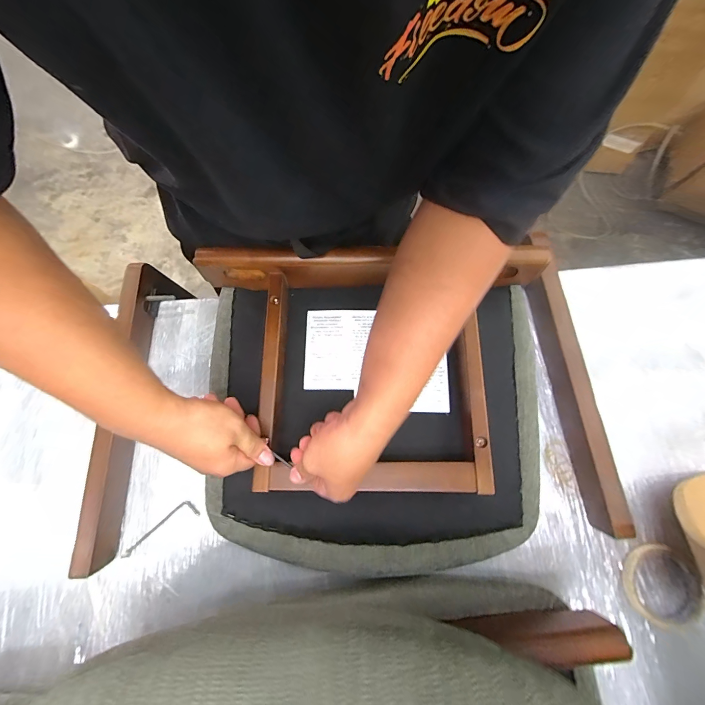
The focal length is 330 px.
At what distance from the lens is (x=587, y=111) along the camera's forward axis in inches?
8.55

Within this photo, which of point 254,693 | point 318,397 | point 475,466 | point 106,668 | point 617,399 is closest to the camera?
point 254,693

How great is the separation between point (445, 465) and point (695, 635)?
1.427 ft

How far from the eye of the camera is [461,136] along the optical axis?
0.784 ft

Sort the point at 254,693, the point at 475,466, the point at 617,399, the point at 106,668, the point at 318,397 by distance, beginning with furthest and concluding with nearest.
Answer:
the point at 617,399 → the point at 318,397 → the point at 475,466 → the point at 106,668 → the point at 254,693

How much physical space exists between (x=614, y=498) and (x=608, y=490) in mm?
11

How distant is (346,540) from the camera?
41.5cm

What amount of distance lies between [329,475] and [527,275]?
1.265 feet

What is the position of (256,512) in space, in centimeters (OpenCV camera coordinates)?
(-13.0, 21.7, 44.7)

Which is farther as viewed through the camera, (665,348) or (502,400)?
(665,348)

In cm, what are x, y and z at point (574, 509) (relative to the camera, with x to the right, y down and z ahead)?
(30.7, 21.7, 45.7)

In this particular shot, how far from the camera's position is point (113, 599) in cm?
45.0

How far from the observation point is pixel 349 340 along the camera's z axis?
491mm

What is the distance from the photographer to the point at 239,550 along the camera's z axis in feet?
1.537

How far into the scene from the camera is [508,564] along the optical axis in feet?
1.468

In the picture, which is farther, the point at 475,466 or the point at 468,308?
the point at 475,466

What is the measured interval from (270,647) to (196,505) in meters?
0.301

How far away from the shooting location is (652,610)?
1.408 feet

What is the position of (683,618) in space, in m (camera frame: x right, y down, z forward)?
(0.429, 0.345, 0.429)

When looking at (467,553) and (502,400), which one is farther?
(502,400)

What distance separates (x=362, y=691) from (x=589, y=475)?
0.392 metres

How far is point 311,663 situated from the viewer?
22.3 centimetres

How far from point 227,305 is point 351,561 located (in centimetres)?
37.3
